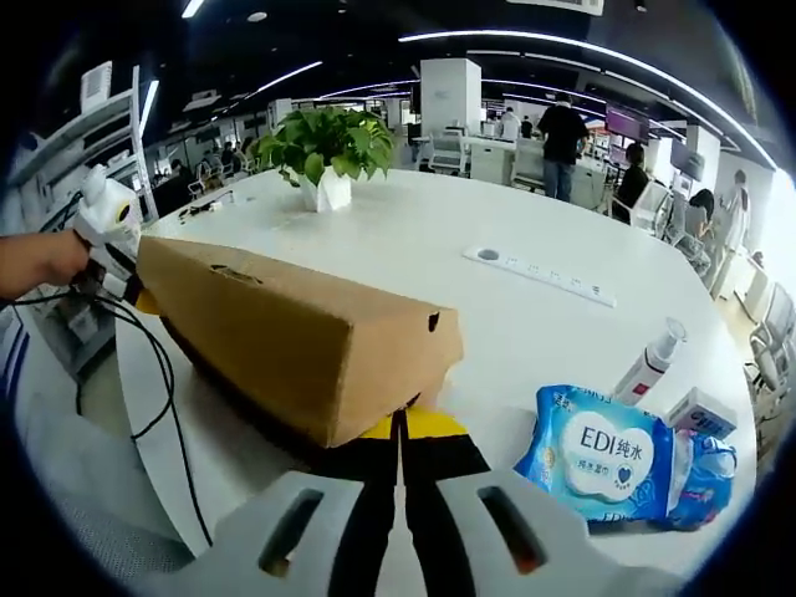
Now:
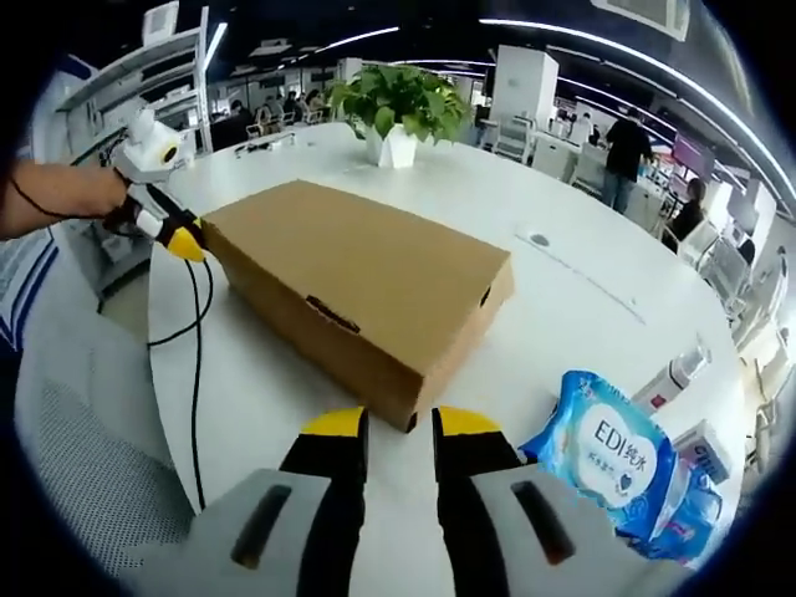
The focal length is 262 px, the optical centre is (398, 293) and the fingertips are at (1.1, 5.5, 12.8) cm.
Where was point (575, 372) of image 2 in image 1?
[548, 388]
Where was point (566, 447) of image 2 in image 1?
[553, 462]
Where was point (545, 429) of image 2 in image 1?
[528, 452]
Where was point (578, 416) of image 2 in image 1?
[560, 429]
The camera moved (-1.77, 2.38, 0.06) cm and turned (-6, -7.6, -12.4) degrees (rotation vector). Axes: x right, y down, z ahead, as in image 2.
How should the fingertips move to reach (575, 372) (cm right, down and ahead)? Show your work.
In image 1: (548, 388)
Lens distortion: too large to triangulate
Estimated depth ≈ 18.7 cm
Right of the camera ≈ 15.7 cm
Down from the camera ≈ 7.0 cm
Offset = (right, down, depth) - fingertips = (15.7, 7.0, 18.7) - (1.1, 5.5, 12.8) = (14.6, 1.5, 5.9) cm
Between the fingers? no
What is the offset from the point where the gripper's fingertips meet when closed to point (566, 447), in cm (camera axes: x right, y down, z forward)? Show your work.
In image 1: (553, 462)
Lens distortion: too large to triangulate
Estimated depth ≈ 13.9 cm
Right of the camera ≈ 12.3 cm
Down from the camera ≈ 11.3 cm
Offset = (right, down, depth) - fingertips = (12.3, 11.3, 13.9) - (1.1, 5.5, 12.8) = (11.2, 5.8, 1.1) cm
Between the fingers? no
